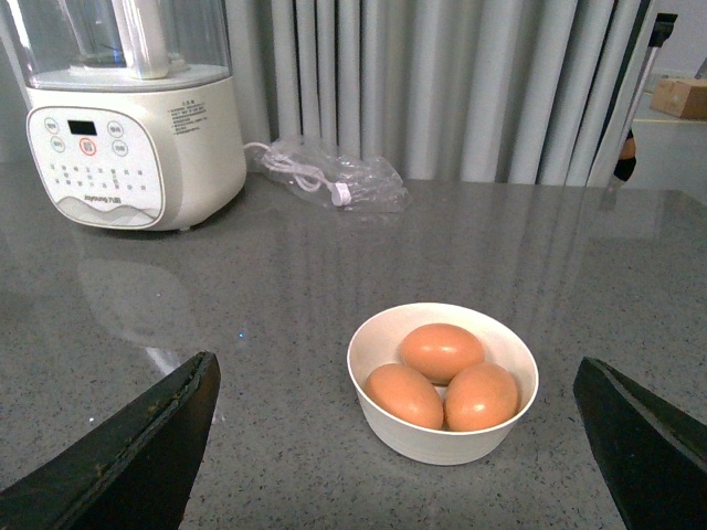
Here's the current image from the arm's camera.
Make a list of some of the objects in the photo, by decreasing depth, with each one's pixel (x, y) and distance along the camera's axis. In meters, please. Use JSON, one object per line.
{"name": "white power cord", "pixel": [309, 178], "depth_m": 0.665}
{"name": "clear plastic bag", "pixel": [313, 169], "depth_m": 0.665}
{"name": "white soymilk maker", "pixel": [133, 123], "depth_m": 0.435}
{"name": "white bowl", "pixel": [375, 343], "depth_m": 0.311}
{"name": "brown egg", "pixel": [440, 351], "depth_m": 0.291}
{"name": "brown egg", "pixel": [402, 391], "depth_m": 0.261}
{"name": "brown egg", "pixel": [483, 395], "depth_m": 0.253}

